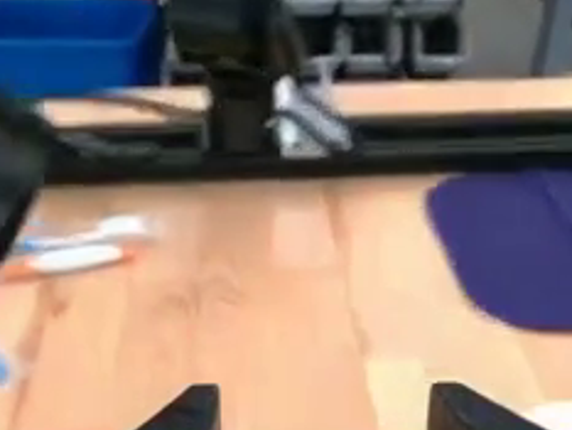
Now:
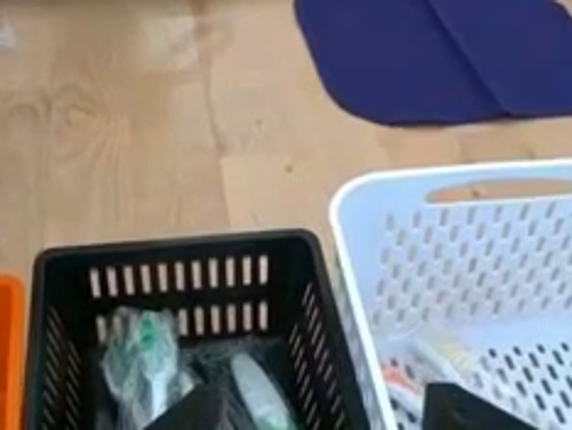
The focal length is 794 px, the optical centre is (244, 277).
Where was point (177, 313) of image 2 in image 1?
out of view
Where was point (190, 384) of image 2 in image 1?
out of view
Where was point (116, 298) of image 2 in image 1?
out of view
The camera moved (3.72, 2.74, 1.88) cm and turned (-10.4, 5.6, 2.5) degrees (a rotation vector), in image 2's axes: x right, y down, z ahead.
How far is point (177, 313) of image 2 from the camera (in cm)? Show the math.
In image 1: out of view, so can't triangulate
Depth ≈ 33.1 cm
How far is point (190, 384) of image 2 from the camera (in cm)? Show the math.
In image 1: out of view, so can't triangulate
Depth ≈ 30.1 cm
